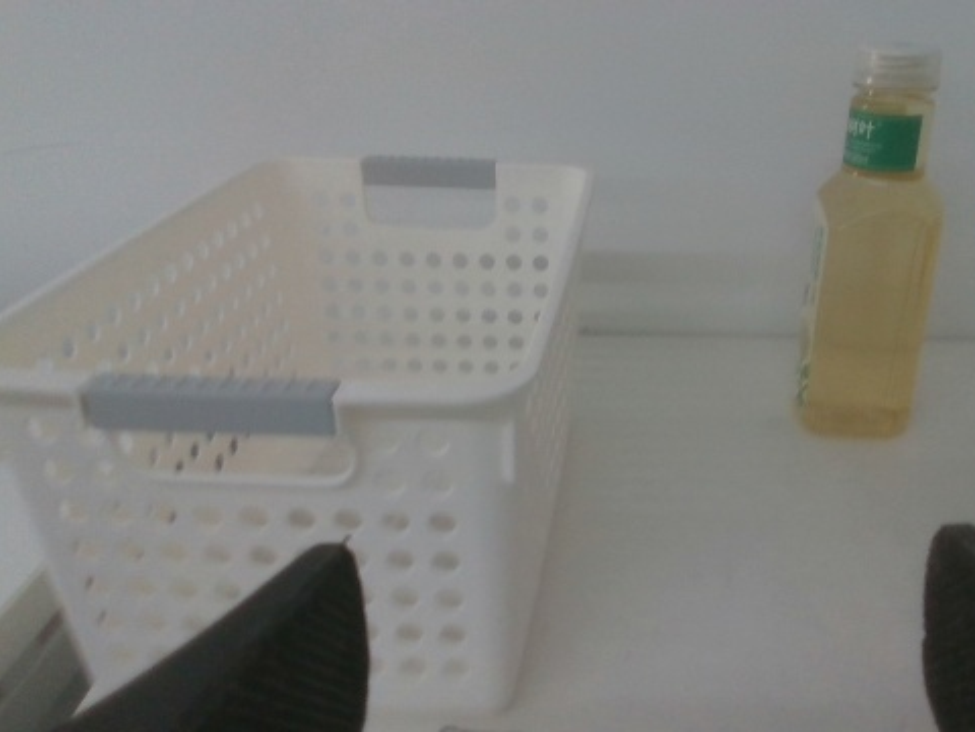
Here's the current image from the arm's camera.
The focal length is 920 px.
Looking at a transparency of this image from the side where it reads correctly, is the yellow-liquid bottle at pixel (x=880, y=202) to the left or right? Right
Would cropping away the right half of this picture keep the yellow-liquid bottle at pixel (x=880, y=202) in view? No
